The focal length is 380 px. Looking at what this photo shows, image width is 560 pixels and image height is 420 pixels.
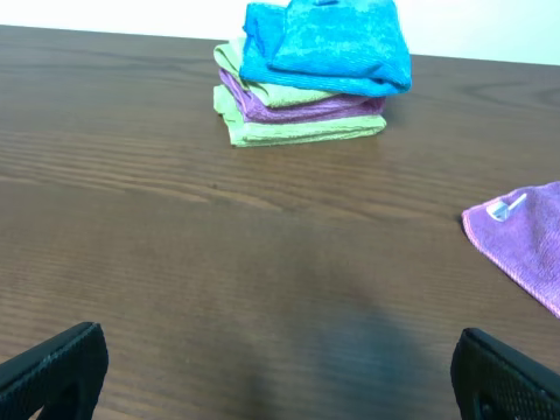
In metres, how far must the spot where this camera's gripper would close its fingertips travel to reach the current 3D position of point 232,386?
0.139

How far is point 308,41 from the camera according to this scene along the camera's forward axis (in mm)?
333

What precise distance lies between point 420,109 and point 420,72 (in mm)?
99

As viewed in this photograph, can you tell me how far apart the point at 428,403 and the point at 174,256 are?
19.0cm

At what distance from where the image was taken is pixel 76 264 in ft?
0.892

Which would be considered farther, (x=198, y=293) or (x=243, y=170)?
(x=243, y=170)

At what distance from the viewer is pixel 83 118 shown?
40.9cm

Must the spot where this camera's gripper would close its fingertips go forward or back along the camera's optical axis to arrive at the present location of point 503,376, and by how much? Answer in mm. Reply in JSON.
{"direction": "back", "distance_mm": 20}

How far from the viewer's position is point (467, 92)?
1.549ft

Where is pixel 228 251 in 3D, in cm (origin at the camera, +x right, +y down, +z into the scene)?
(-3.9, 3.1, 28.5)

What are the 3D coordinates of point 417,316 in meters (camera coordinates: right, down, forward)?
(0.090, 0.070, 0.249)

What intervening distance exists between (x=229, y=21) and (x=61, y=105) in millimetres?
280

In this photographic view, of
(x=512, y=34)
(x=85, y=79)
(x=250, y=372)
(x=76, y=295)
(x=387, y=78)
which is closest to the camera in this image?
(x=250, y=372)

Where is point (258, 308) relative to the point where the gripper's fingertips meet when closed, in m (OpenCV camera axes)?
(-0.013, 0.031, 0.155)

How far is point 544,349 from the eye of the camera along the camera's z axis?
235 millimetres

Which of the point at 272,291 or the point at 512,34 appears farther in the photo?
the point at 512,34

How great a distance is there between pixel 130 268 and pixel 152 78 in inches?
11.77

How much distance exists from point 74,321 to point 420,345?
0.720 ft

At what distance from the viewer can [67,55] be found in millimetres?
523

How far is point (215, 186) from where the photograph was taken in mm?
336

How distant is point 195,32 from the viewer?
1.929ft

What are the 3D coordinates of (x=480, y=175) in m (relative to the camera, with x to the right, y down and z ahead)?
(0.188, -0.032, 0.357)

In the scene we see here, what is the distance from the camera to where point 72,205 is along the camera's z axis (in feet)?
1.029

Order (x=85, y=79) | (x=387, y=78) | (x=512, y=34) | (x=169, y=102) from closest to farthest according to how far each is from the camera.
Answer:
1. (x=387, y=78)
2. (x=169, y=102)
3. (x=85, y=79)
4. (x=512, y=34)

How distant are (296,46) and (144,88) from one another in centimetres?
22.2

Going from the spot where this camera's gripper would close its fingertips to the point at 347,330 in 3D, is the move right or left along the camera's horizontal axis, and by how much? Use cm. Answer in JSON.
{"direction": "right", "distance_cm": 4.4}

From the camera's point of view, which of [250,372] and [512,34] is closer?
[250,372]
